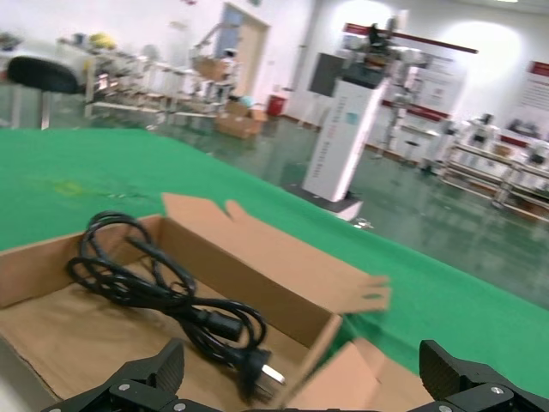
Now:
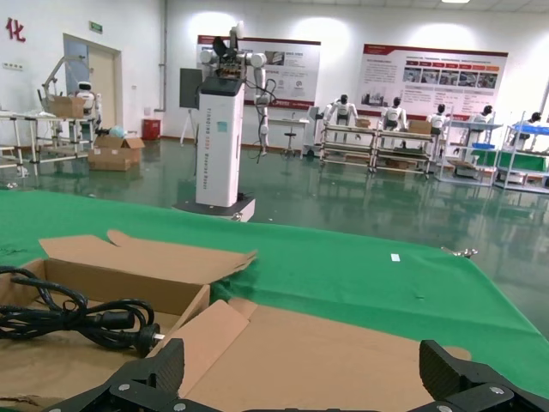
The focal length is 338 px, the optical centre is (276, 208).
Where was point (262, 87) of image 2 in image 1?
[406, 86]
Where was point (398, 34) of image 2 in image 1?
out of view
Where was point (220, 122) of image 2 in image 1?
[351, 113]
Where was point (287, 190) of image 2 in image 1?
[394, 201]
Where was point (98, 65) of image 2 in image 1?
[246, 36]
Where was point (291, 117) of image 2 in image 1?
[418, 125]
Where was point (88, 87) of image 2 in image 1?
[233, 55]
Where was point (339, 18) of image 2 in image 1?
[510, 27]
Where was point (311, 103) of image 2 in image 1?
[446, 115]
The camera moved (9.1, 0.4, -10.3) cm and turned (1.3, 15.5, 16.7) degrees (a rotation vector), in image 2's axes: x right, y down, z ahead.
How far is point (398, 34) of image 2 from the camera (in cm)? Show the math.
Same point in image 1: out of view, so can't triangulate
Estimated depth ~ 604.2 cm
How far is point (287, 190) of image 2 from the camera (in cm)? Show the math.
Same point in image 1: (394, 201)
Lens distortion: small
Corrected for the turn = (394, 201) rotated by (-1.3, -15.5, -16.7) degrees = (294, 190)
Shift in x = 294 - 287 = 7 px, too small to triangulate
Estimated depth ~ 435.9 cm
